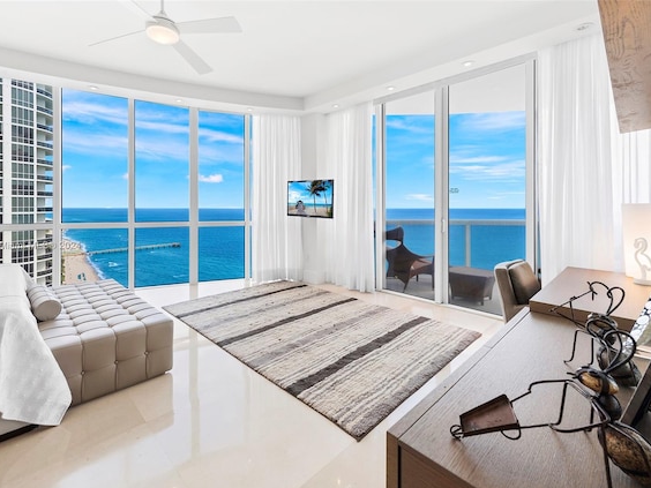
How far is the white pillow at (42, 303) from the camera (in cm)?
227.5
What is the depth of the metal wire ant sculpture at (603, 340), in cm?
84.6
